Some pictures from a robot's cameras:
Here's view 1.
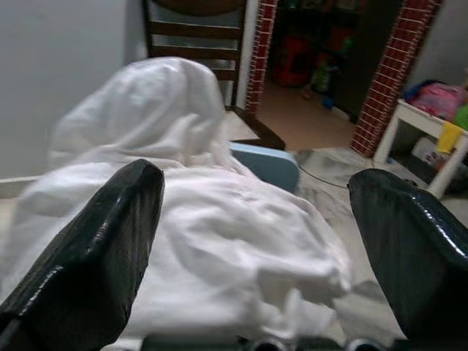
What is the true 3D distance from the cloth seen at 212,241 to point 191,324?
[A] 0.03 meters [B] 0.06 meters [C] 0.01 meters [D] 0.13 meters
B
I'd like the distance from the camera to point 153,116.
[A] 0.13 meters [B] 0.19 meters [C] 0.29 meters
C
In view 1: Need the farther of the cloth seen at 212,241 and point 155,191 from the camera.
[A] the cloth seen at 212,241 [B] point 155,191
A
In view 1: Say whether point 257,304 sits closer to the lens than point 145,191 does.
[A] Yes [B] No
B
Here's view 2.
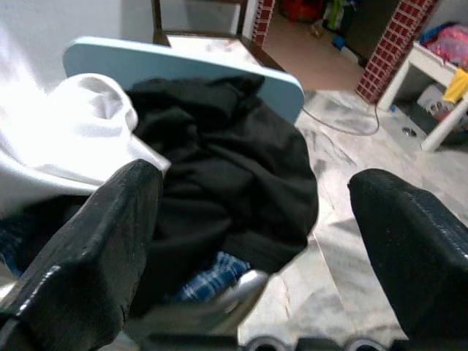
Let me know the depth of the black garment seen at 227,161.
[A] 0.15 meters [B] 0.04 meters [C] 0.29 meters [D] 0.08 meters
C
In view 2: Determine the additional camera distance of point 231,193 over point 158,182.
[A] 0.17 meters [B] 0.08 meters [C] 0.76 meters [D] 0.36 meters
A
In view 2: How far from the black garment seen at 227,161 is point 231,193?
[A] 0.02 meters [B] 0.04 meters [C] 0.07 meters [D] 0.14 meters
B
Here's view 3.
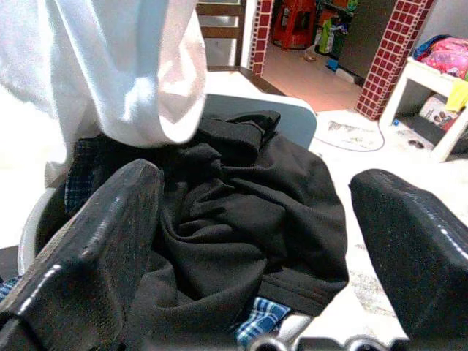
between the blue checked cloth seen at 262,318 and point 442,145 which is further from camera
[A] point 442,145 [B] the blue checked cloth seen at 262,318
A
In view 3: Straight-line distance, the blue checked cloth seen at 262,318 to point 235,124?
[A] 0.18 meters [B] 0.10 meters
A
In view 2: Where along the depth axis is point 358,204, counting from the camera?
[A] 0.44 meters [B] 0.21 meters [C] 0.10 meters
C
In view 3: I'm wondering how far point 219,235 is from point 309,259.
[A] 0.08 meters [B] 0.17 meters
A
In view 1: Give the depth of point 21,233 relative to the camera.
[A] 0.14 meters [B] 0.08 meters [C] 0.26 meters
C
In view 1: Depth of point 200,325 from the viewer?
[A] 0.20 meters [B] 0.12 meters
A
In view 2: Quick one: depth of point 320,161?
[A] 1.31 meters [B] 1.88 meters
A
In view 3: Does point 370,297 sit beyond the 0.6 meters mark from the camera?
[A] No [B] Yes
B
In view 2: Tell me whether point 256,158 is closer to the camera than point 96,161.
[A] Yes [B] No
B
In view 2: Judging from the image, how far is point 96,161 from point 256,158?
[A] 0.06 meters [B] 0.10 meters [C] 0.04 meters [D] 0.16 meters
D
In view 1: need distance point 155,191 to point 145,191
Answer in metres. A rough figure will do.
0.01 meters
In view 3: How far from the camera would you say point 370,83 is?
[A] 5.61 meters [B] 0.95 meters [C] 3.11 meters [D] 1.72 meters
D
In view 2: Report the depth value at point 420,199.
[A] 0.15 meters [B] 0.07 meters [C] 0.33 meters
B
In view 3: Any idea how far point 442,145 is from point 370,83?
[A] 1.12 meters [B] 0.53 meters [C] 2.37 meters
B
